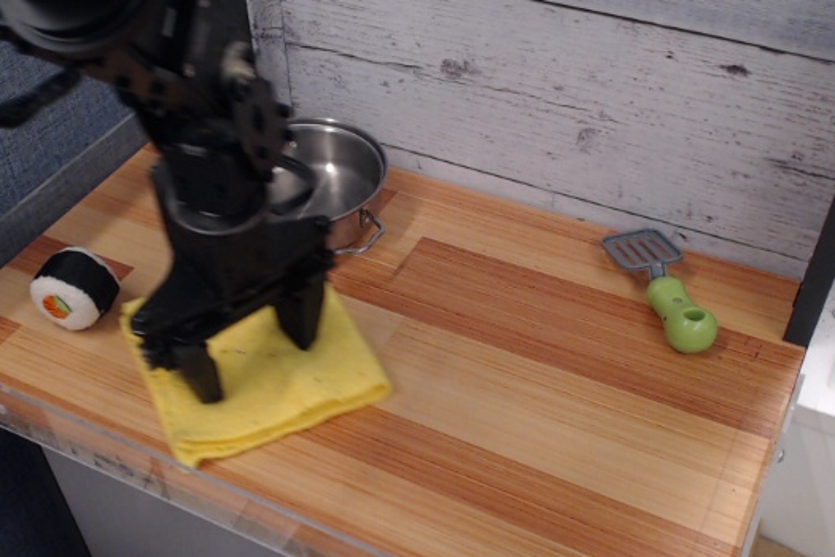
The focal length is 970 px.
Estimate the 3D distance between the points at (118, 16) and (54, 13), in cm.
1.8
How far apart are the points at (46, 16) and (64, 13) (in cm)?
0.5
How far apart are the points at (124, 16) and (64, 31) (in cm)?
1.7
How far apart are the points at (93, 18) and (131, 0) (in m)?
0.01
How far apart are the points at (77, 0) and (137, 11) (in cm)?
1.5
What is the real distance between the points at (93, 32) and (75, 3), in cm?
0.8
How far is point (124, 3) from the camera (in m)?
0.25
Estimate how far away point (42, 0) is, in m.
0.26
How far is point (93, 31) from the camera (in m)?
0.26
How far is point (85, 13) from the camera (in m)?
0.26
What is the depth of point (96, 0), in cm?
25.3
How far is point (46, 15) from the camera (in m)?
0.26
